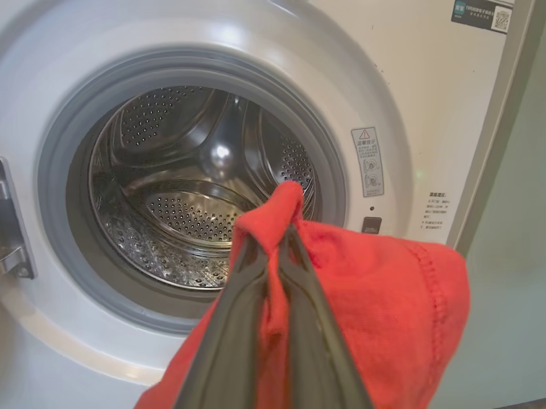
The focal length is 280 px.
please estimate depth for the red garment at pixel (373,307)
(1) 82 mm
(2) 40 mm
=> (1) 82 mm
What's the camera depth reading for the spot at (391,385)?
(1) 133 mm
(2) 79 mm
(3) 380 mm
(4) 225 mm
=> (2) 79 mm
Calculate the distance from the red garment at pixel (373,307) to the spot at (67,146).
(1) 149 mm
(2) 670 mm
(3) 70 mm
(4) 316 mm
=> (4) 316 mm
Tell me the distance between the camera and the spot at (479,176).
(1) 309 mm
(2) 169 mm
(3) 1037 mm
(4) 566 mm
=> (1) 309 mm
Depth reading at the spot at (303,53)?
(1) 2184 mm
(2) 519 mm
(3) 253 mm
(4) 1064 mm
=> (3) 253 mm
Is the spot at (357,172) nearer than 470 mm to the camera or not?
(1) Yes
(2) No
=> (1) Yes
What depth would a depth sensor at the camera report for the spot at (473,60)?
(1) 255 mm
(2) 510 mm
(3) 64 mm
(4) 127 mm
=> (1) 255 mm
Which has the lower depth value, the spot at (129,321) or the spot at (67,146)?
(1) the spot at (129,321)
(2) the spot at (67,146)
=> (2) the spot at (67,146)
